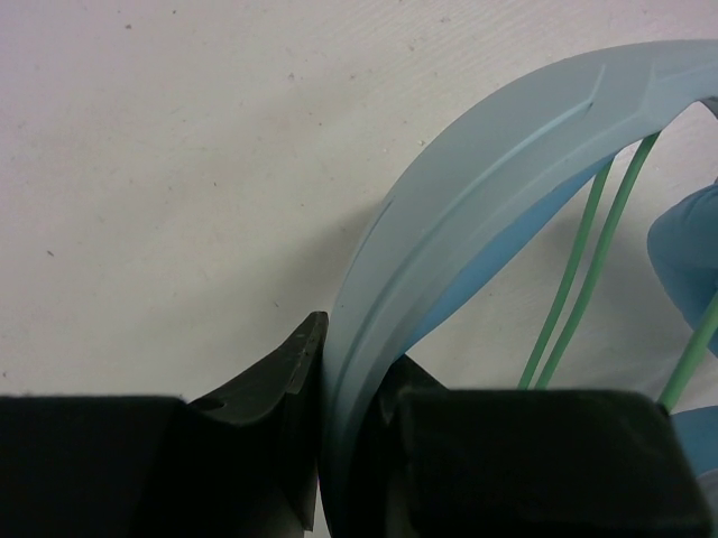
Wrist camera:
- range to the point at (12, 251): 273 millimetres
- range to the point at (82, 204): 264 millimetres
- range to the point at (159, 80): 248 millimetres
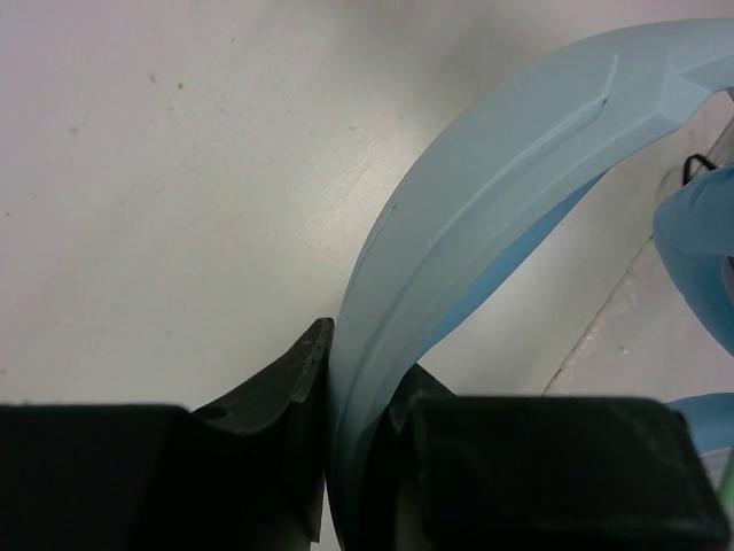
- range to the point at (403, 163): 466 millimetres
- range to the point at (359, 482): 88 millimetres
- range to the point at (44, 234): 414 millimetres
